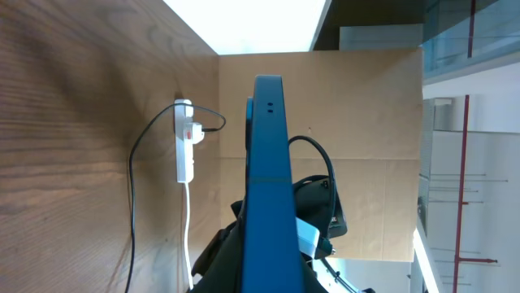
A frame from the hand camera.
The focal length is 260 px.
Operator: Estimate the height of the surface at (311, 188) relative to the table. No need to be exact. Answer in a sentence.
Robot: Its height is 30 cm.
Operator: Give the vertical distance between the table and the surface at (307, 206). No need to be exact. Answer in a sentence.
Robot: Its height is 29 cm.
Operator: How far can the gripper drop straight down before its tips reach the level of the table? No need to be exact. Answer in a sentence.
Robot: I'd estimate 26 cm.
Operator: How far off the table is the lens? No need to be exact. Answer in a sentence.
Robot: The camera is at 26 cm.
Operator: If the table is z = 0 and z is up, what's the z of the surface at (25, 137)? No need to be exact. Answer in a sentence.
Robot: Its height is 0 cm.
